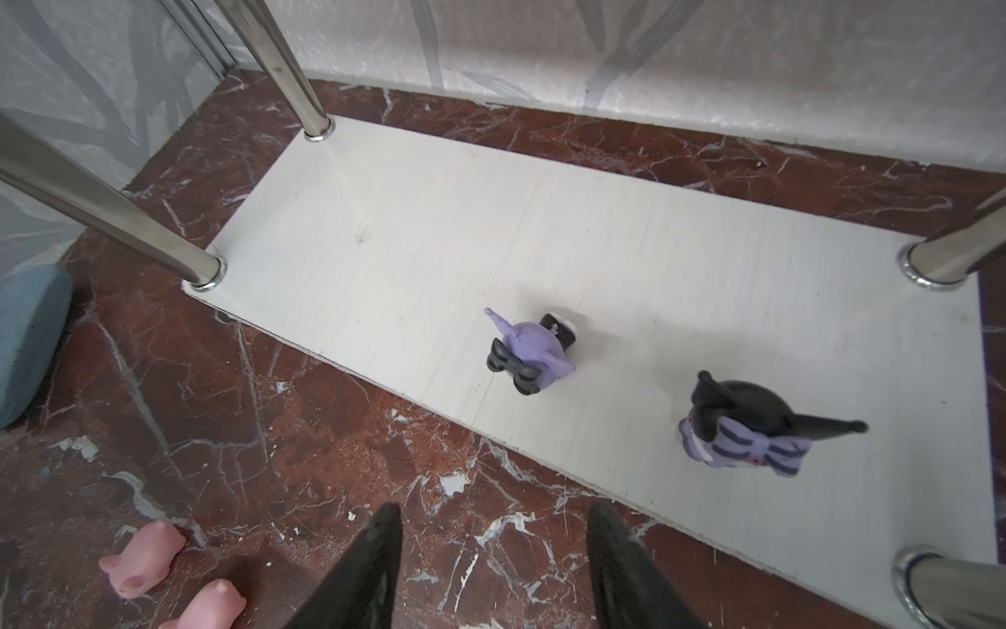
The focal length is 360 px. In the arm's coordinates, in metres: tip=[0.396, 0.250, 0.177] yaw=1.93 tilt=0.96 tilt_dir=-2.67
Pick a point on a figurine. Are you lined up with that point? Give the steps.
Figurine: pixel (528, 355)
Where the gripper would land if it went straight down: (526, 516)
Error right in the image ≈ 0.011 m
Error up in the image ≈ 0.067 m
Image right, in the arm's axes = (cos(yaw), sin(yaw)) = (cos(1.93), sin(1.93)) = (-0.352, 0.936)
Image up, in the arm's axes = (-sin(yaw), cos(yaw)) = (-0.936, -0.352)
Move = error right × image right + error up × image up = 0.011 × (-0.352, 0.936) + 0.067 × (-0.936, -0.352) = (-0.067, -0.013) m
Goal = tip + move = (0.396, 0.250) + (-0.067, -0.013) = (0.329, 0.237) m
Distance to move = √((-0.067)² + (-0.013)²) = 0.068 m
Lined up (within 0.02 m)? 0.068 ≥ 0.02, so no
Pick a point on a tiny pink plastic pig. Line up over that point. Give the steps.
Tiny pink plastic pig: pixel (138, 568)
Where the gripper would land if it went straight down: (526, 516)
Error right in the image ≈ -0.266 m
Error up in the image ≈ -0.028 m
Image right, in the arm's axes = (cos(yaw), sin(yaw)) = (cos(1.93), sin(1.93)) = (-0.352, 0.936)
Image up, in the arm's axes = (-sin(yaw), cos(yaw)) = (-0.936, -0.352)
Move = error right × image right + error up × image up = -0.266 × (-0.352, 0.936) + (-0.028) × (-0.936, -0.352) = (0.120, -0.239) m
Goal = tip + move = (0.396, 0.250) + (0.120, -0.239) = (0.516, 0.011) m
Distance to move = √(0.120² + (-0.239)²) = 0.267 m
Lined up before the move (within 0.02 m)? 0.267 ≥ 0.02, so no
